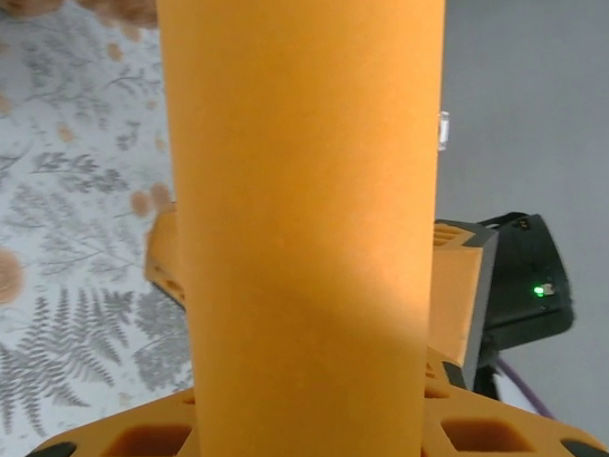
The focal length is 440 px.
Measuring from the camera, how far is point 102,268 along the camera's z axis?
1.299 feet

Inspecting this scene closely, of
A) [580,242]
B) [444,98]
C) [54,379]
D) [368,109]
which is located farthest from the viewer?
[444,98]

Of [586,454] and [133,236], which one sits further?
[133,236]

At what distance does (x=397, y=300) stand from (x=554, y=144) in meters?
0.728

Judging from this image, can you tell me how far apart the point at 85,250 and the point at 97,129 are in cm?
12.1

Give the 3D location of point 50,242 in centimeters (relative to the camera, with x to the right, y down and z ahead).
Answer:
(-20.3, 1.1, 34.9)

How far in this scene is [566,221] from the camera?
2.146 feet

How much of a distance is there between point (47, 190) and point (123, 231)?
8.9cm

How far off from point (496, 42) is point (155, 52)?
515 millimetres

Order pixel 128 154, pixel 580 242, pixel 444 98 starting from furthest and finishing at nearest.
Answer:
pixel 444 98 → pixel 580 242 → pixel 128 154

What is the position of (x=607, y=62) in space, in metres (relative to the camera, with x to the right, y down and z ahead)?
(0.446, -0.244, 0.640)

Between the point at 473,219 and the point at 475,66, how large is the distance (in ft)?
0.804

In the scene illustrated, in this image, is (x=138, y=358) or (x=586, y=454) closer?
(x=586, y=454)

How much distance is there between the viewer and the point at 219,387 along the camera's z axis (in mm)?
54

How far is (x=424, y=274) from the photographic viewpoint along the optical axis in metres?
0.056

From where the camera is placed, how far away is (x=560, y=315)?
0.768 ft

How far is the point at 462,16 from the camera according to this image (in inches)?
27.67

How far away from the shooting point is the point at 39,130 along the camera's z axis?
35.8cm

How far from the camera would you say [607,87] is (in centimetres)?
63.9

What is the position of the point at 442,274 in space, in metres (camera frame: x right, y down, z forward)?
(0.038, 0.013, 0.120)

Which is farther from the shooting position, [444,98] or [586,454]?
[444,98]

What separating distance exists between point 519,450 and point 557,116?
72.5cm

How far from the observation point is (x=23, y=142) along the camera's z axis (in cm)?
34.2
